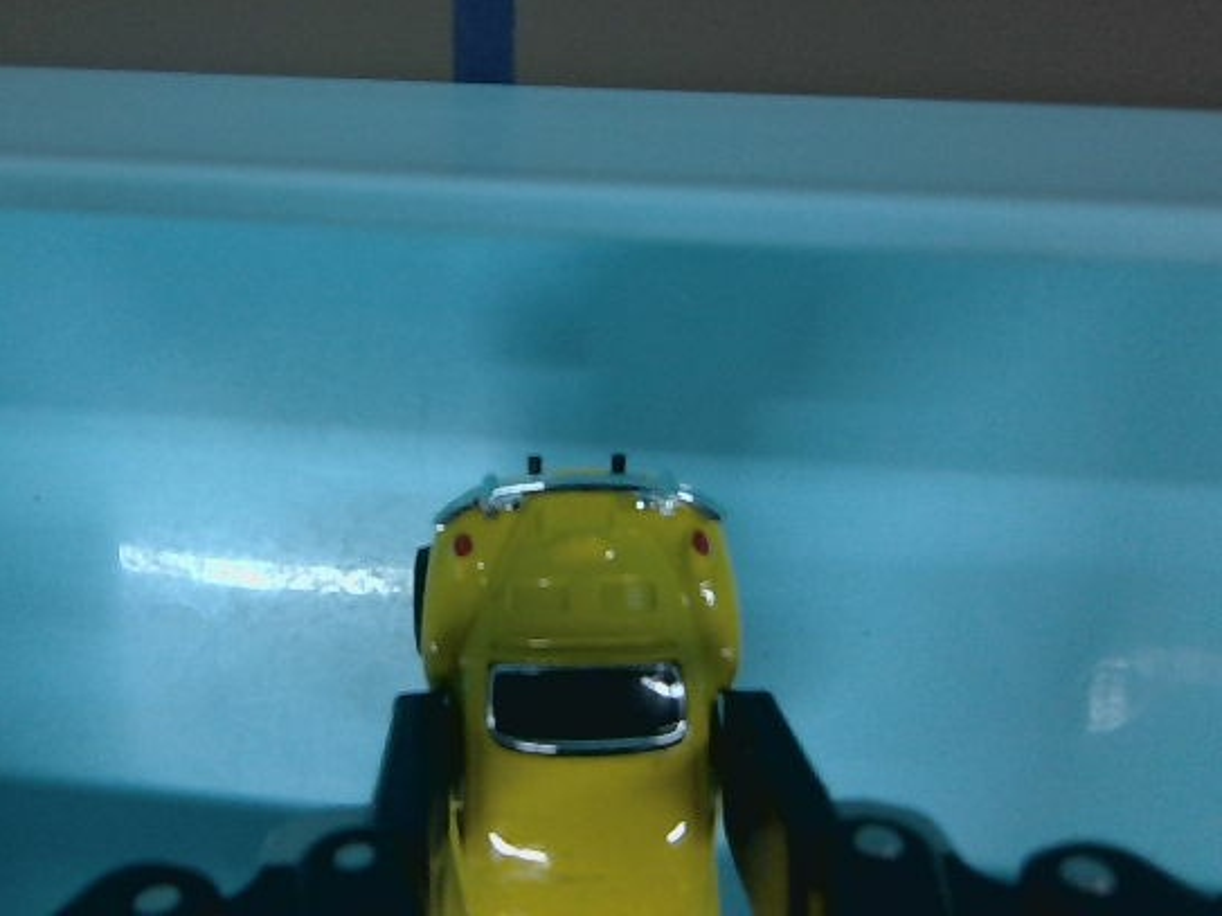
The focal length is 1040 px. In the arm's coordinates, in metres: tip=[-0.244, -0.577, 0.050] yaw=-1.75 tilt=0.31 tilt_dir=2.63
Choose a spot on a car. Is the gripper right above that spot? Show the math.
Car: pixel (574, 602)
Where the gripper would land: (585, 760)
Gap right in the image ≈ -0.002 m
Gap up in the image ≈ 0.031 m
Image right, in the arm's axes = (cos(yaw), sin(yaw)) = (cos(-1.75), sin(-1.75)) = (-0.178, -0.984)
Image up, in the arm's axes = (-sin(yaw), cos(yaw)) = (0.984, -0.178)
Move = gap right × image right + gap up × image up = -0.002 × (-0.178, -0.984) + 0.031 × (0.984, -0.178) = (0.031, -0.004) m
New position = tip + move = (-0.244, -0.577) + (0.031, -0.004) = (-0.213, -0.581) m
Length of the move = √(0.031² + (-0.004)²) = 0.031 m
Lined up (within 0.02 m)? 0.031 ≥ 0.02, so no
